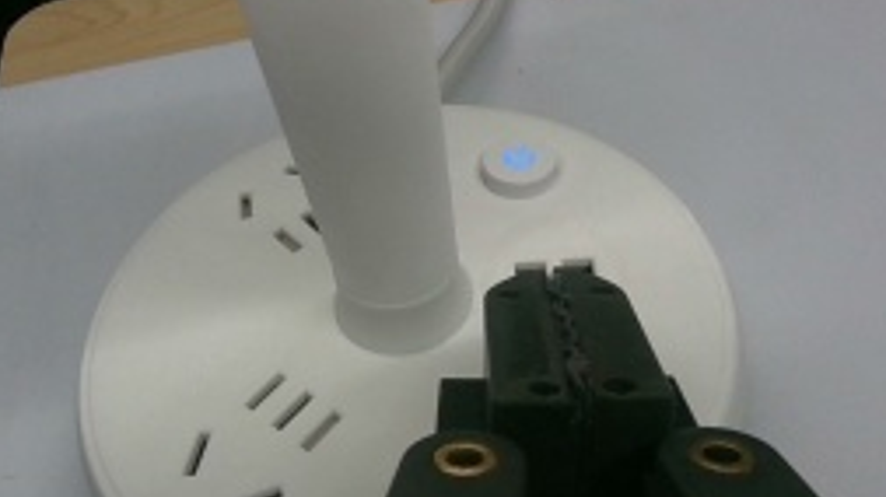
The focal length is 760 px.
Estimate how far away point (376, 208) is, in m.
0.108
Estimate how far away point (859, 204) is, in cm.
18.6
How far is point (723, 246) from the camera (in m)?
0.181
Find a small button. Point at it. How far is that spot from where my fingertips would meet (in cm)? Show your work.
Where the fingertips would meet: at (541, 362), depth ≈ 11.4 cm
Small button: at (520, 162), depth ≈ 15.4 cm
Ahead = object depth − fingertip depth = 15.4 − 11.4 = 4.0 cm
Right of the fingertips ≈ -0.1 cm
Down from the fingertips ≈ -3.8 cm
Distance = √(ahead² + right² + down²) = √(4.0² + (-0.1)² + (-3.8)²) = 5.5 cm
